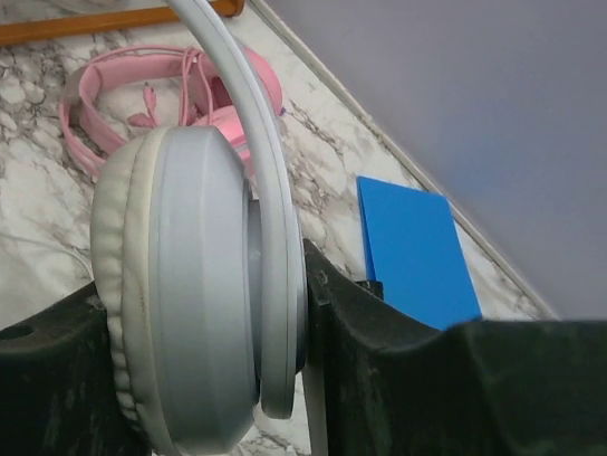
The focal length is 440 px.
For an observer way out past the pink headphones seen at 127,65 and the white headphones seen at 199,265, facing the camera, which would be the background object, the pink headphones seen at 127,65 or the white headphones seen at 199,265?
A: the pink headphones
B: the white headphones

B

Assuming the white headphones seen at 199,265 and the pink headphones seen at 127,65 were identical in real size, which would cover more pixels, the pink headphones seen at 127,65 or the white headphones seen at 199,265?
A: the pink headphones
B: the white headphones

B

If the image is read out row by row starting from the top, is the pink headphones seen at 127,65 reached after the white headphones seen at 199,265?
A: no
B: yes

A

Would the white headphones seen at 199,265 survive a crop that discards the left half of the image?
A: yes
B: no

B

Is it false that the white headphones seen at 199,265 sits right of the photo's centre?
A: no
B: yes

B

